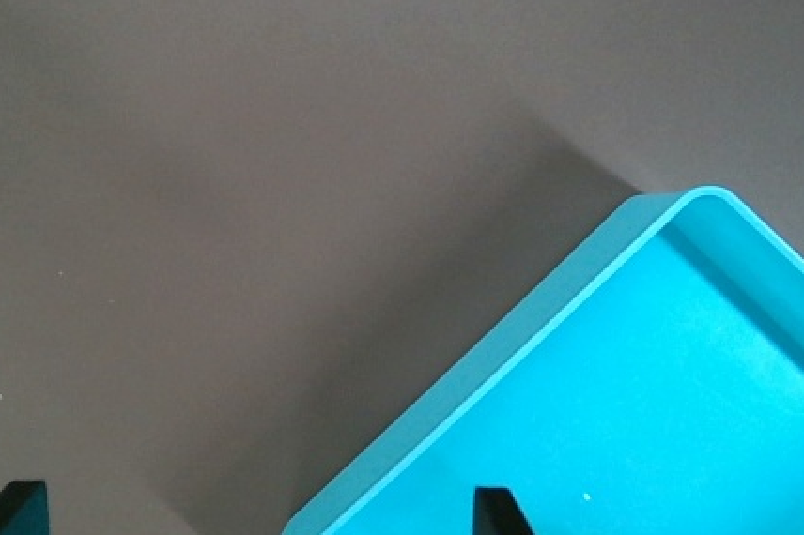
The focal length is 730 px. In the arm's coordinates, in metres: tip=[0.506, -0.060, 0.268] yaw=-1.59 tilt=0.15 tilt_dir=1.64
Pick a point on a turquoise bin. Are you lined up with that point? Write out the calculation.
Turquoise bin: pixel (688, 410)
Spot straight below the gripper: (361, 280)
Error right in the picture ≈ 0.187 m
Error up in the picture ≈ -0.071 m
Picture right, in the arm's axes = (cos(yaw), sin(yaw)) = (cos(-1.59), sin(-1.59)) = (-0.019, -1.000)
Picture up, in the arm's axes = (-sin(yaw), cos(yaw)) = (1.000, -0.019)
Move = error right × picture right + error up × picture up = 0.187 × (-0.019, -1.000) + (-0.071) × (1.000, -0.019) = (-0.075, -0.186) m
Goal = tip + move = (0.506, -0.060) + (-0.075, -0.186) = (0.431, -0.246) m
Length of the move = √((-0.075)² + (-0.186)²) = 0.201 m
Lined up (within 0.02 m)? 0.201 ≥ 0.02, so no
